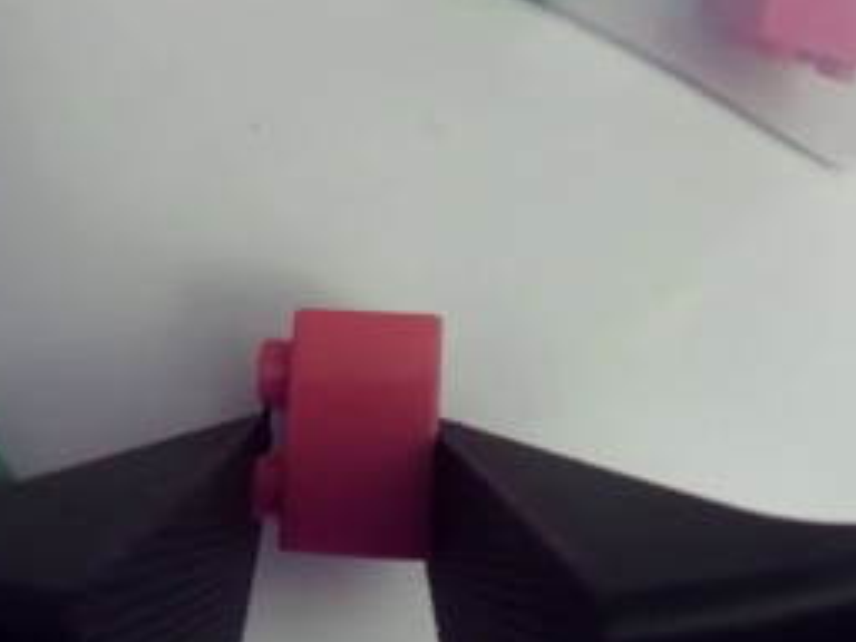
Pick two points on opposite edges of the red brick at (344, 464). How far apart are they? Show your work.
True span ~ 3.3 cm
Opposite edges: (340, 557), (353, 313)
Apparent span = sqrt((353 - 340)**2 + (557 - 313)**2) = 244 px
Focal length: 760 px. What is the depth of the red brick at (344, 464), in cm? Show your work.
Depth = focal length * true span / apparent span = 760 * 3.3 / 244 = 10.3 cm
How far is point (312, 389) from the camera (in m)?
0.096
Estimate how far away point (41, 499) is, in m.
0.062
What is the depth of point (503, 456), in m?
0.080
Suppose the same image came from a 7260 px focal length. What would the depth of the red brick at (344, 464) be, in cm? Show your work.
Depth = focal length * true span / apparent span = 7260 * 3.3 / 244 = 98.2 cm
